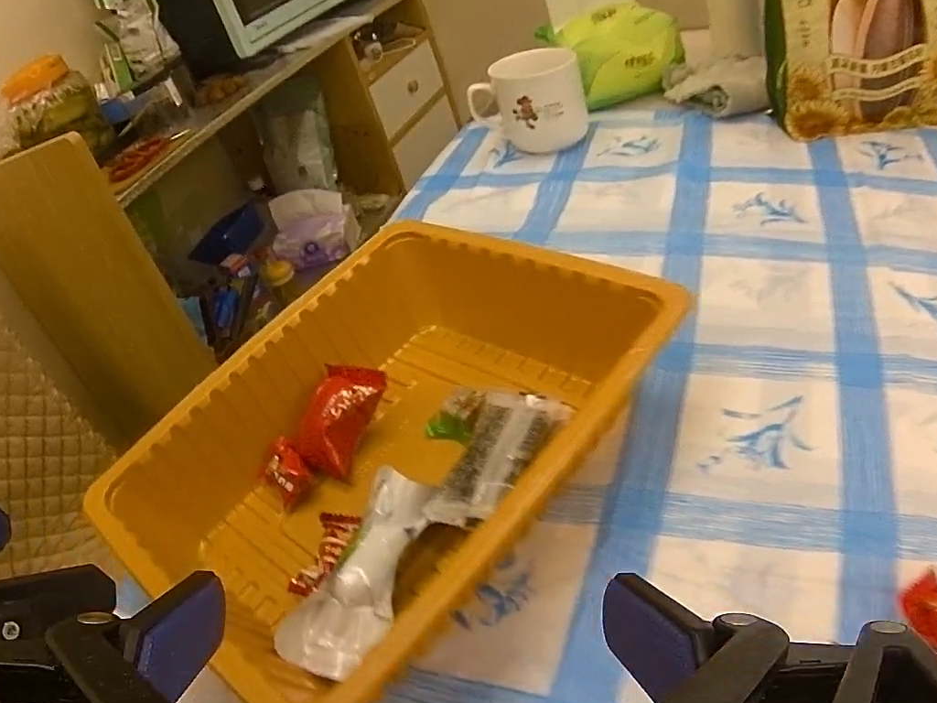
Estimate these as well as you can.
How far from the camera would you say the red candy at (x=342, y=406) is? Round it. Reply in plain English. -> The range from the camera to the red candy at (x=342, y=406) is 38 cm.
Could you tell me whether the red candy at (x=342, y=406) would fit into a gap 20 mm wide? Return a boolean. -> false
